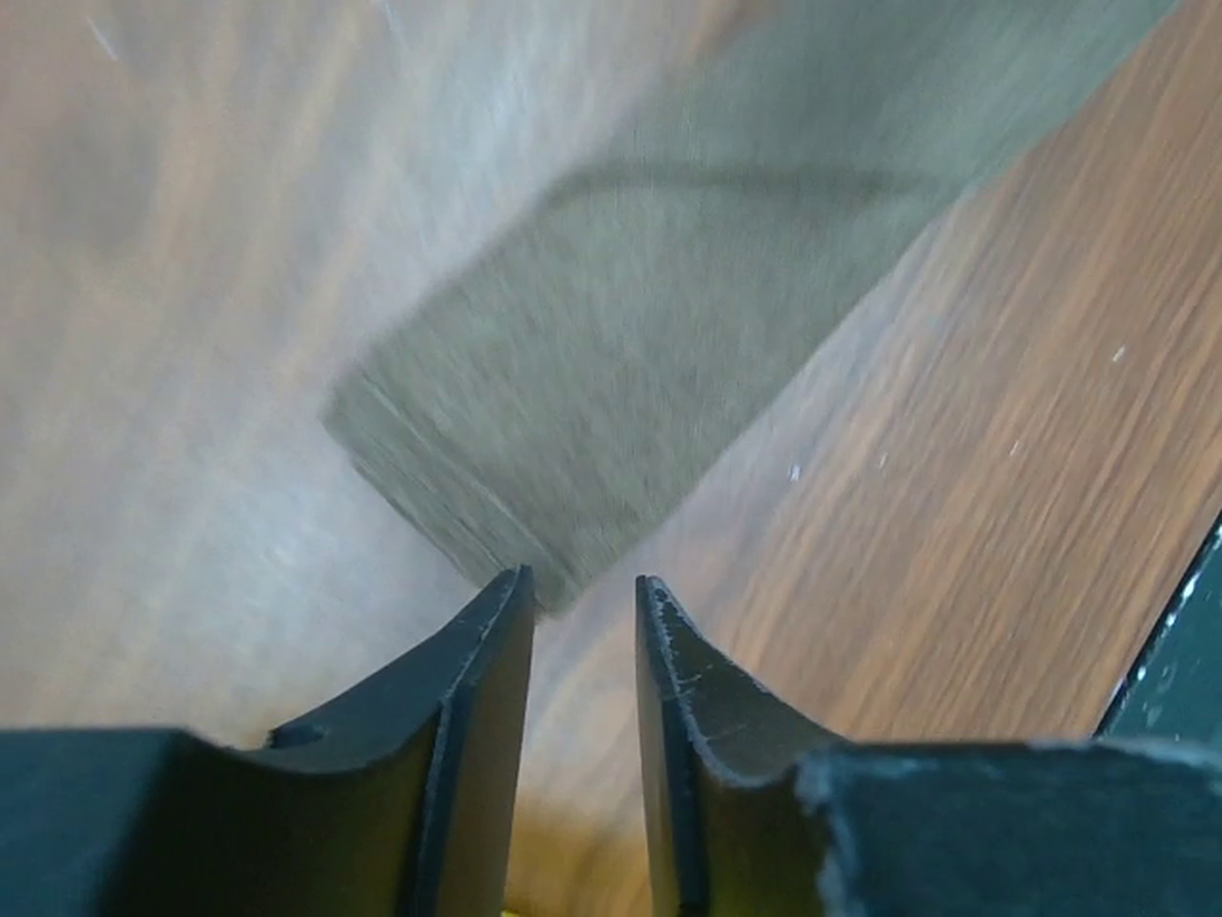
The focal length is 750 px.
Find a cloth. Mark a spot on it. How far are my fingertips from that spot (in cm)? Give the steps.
Where the fingertips would meet: pixel (582, 587), depth ≈ 14.8 cm
Cloth: pixel (558, 400), depth ≈ 22.3 cm
Forward = object depth − fingertip depth = 22.3 − 14.8 = 7.5 cm
Right of the fingertips ≈ -1.1 cm
Down from the fingertips ≈ -4.4 cm
Distance = √(forward² + right² + down²) = √(7.5² + (-1.1)² + (-4.4)²) = 8.8 cm
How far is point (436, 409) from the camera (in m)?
0.22
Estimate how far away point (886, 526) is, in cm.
24.8
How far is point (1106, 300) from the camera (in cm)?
24.9
